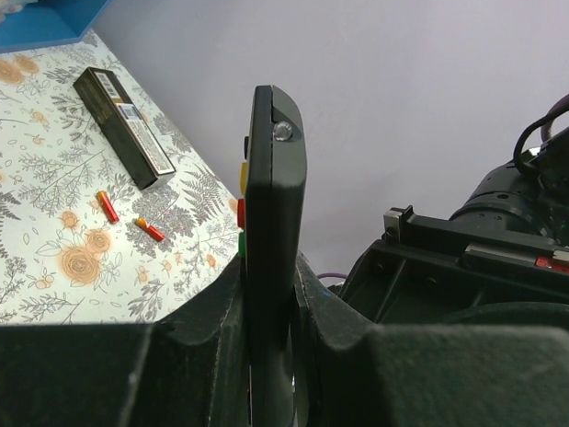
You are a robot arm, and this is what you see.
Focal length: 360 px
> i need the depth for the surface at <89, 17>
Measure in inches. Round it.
21 inches
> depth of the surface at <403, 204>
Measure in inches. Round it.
29 inches
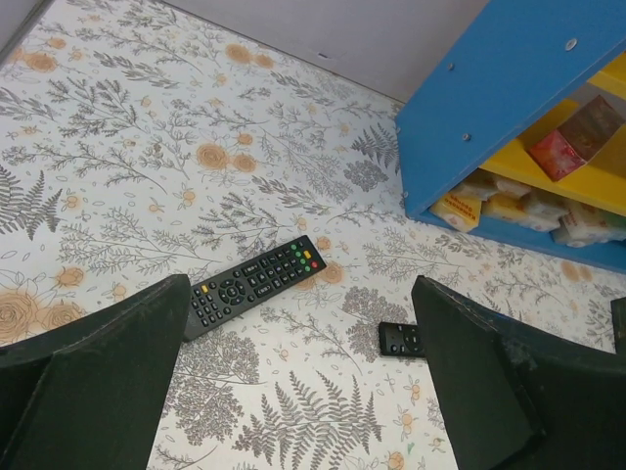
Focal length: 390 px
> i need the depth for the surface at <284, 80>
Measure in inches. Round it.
23 inches
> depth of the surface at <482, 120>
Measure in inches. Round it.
17 inches
